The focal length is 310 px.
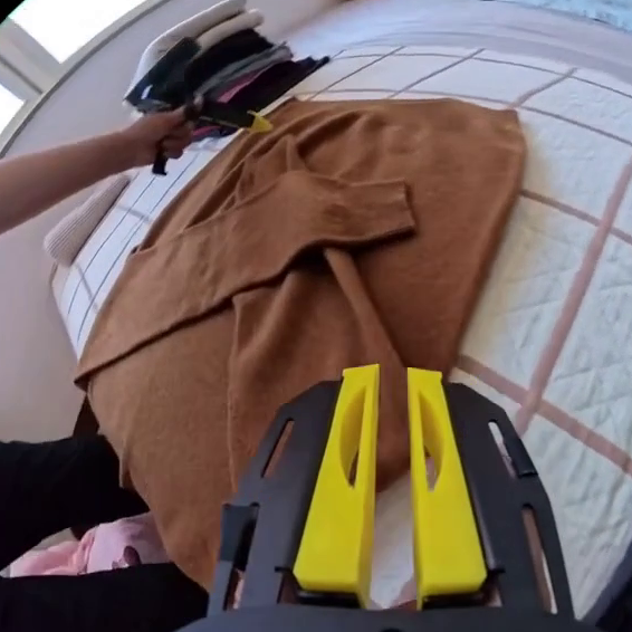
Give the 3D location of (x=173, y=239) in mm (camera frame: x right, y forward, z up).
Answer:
(-209, 451, 119)

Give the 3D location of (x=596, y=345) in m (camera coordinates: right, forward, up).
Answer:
(0.191, 0.158, -0.007)

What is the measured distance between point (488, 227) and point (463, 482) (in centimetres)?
23.0

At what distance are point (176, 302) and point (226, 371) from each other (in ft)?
0.45

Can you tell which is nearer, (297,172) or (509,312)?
(509,312)

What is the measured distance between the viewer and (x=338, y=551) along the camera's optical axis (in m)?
0.05

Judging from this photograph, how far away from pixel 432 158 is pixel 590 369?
255 mm

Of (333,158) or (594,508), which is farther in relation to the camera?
(333,158)

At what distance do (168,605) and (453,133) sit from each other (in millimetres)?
670

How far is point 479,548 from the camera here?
46 mm

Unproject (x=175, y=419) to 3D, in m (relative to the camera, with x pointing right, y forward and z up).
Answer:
(-0.147, 0.298, -0.094)

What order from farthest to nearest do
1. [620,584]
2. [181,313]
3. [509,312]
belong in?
1. [181,313]
2. [509,312]
3. [620,584]

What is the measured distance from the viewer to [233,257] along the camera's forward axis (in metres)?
0.34

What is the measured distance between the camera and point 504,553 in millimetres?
43

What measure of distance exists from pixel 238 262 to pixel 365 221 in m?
0.14

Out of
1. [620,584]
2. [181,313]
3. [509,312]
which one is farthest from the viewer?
[181,313]

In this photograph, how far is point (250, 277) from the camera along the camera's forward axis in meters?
0.31

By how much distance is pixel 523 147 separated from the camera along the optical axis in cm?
26.3

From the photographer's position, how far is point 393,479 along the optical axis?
0.581 ft

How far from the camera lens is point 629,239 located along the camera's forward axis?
0.18 meters

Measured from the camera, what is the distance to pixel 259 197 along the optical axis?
0.38m

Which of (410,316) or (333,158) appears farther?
(333,158)

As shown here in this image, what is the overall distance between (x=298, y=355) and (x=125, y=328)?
1.020 feet
